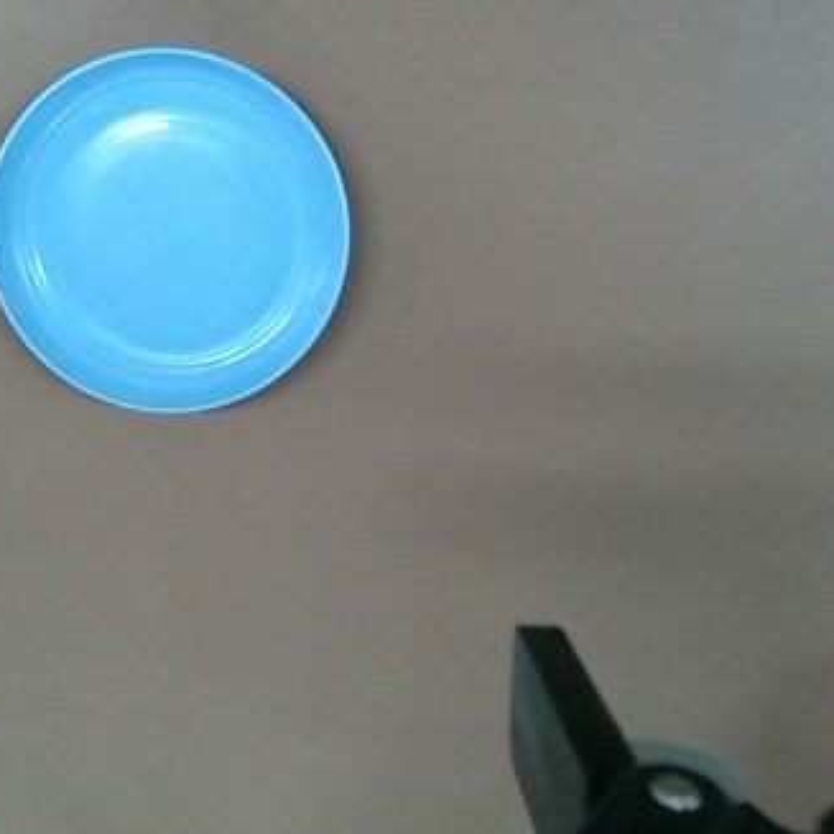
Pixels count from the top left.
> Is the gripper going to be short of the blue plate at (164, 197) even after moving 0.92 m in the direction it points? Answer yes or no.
No
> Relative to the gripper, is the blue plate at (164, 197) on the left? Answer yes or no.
Yes
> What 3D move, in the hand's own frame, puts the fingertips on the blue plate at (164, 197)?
0.060 m left, 0.066 m up, 0.399 m forward
